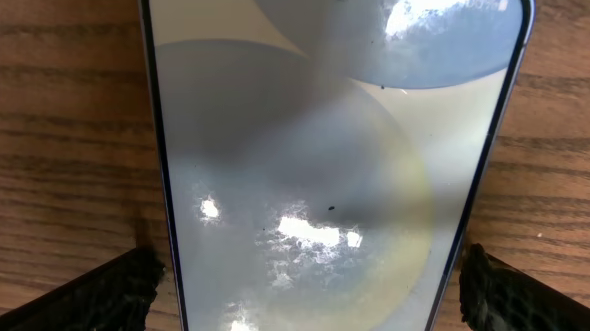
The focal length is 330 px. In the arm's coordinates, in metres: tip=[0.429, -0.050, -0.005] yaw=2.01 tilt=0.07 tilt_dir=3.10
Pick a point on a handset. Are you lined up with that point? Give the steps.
Handset: pixel (312, 151)
Spot straight below the gripper: (309, 266)
Error right in the picture ~ 0.000 m
Error up in the picture ~ 0.038 m
Picture right, in the arm's axes = (cos(yaw), sin(yaw)) = (cos(2.01), sin(2.01)) = (-0.425, 0.905)
Picture up, in the arm's axes = (-sin(yaw), cos(yaw)) = (-0.905, -0.425)
Move = error right * picture right + error up * picture up = 0.000 * (-0.425, 0.905) + 0.038 * (-0.905, -0.425) = (-0.034, -0.016) m
New position = tip + move = (0.429, -0.050) + (-0.034, -0.016) = (0.395, -0.066) m
Distance to move = sqrt((-0.034)**2 + (-0.016)**2) = 0.038 m
Lined up (within 0.02 m)? 0.038 >= 0.02, so no
